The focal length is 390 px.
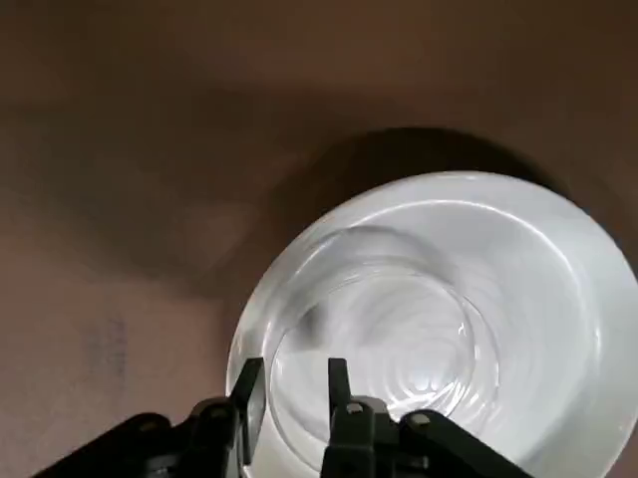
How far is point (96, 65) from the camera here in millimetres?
147

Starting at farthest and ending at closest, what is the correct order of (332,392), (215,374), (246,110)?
(215,374) → (246,110) → (332,392)

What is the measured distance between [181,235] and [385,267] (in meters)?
0.088

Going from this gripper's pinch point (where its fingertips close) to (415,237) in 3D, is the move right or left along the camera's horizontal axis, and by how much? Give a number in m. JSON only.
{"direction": "right", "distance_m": 0.050}

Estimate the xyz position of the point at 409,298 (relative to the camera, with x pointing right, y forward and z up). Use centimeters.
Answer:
(4.0, 17.4, -2.6)

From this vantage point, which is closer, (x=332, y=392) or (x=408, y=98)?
(x=332, y=392)

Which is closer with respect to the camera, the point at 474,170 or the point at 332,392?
the point at 332,392

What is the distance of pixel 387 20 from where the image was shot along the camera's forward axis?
0.154 metres

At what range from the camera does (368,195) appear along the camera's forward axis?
149 millimetres

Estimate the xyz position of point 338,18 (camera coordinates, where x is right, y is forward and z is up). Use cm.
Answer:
(0.7, 15.2, 8.8)

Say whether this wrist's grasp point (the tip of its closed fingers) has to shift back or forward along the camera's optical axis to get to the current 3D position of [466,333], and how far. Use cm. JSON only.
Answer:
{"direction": "forward", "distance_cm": 2.4}

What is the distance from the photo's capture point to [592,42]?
6.38 inches

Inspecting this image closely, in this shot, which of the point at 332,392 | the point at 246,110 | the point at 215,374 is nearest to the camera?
the point at 332,392

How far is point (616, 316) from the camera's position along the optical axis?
17.2 centimetres

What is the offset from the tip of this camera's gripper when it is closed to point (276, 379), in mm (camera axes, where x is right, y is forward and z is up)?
(-11, 18, -8)

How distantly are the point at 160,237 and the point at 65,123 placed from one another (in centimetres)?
5.7

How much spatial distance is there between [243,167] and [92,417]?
0.133 meters

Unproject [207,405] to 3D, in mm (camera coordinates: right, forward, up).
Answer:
(-32, 110, -47)

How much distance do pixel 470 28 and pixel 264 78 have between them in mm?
86

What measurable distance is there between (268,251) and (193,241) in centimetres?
3.2

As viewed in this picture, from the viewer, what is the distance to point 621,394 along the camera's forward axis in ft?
0.583

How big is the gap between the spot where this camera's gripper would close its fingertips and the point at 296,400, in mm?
30

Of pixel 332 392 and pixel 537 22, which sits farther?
pixel 537 22

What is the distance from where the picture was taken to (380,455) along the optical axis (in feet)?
0.301

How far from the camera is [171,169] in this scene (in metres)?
0.157

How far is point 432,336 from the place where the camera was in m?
0.179

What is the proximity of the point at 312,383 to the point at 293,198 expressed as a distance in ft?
0.279
